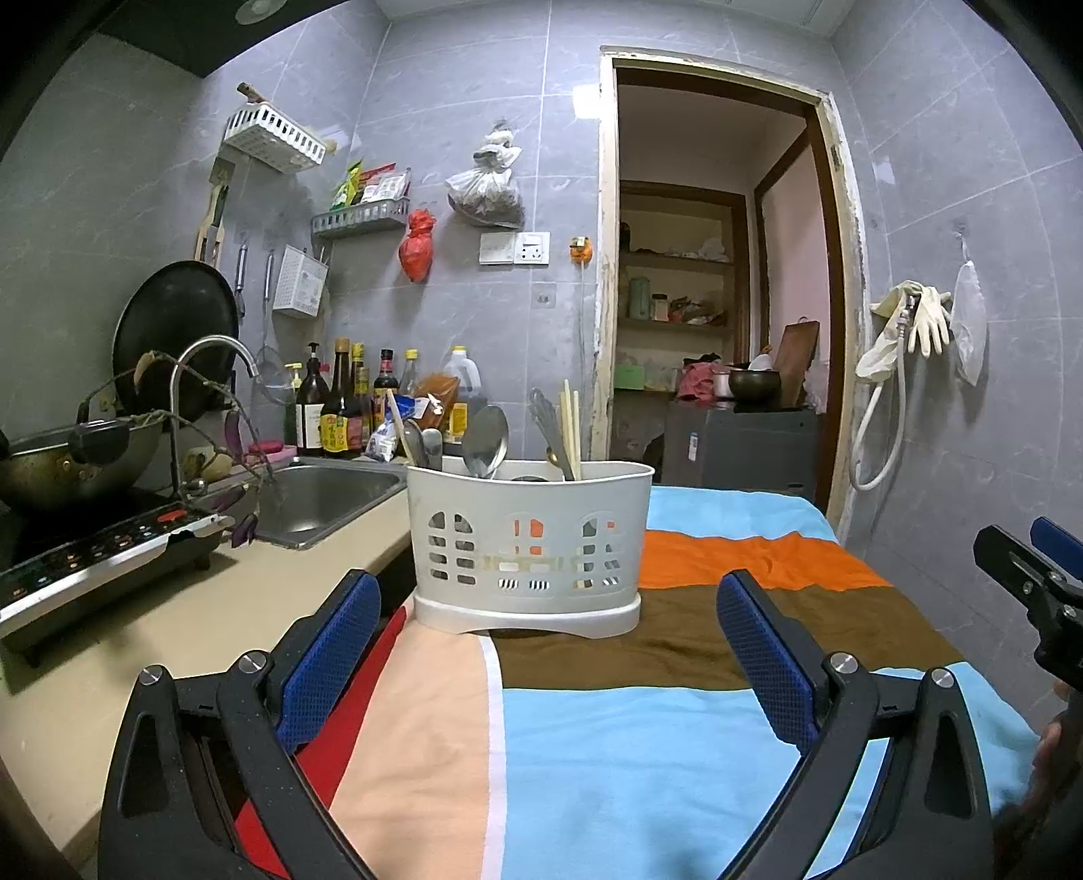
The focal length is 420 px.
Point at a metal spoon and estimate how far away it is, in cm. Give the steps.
Position in the image: (487, 429)
Opposite edges: (462, 438), (507, 444)
Apparent size = √((507 − 462)² + (444 − 438)²) = 45 px
Real size ≈ 3.7 cm
Distance = focal length × real size / apparent size = 420 × 3.7 / 45 = 34.5 cm
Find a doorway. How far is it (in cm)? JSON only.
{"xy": [719, 215], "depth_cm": 200.6}
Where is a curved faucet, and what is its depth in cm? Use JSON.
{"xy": [197, 346], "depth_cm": 45.2}
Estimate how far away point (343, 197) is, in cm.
83.9
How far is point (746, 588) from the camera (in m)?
0.094
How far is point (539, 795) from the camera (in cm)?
14.9
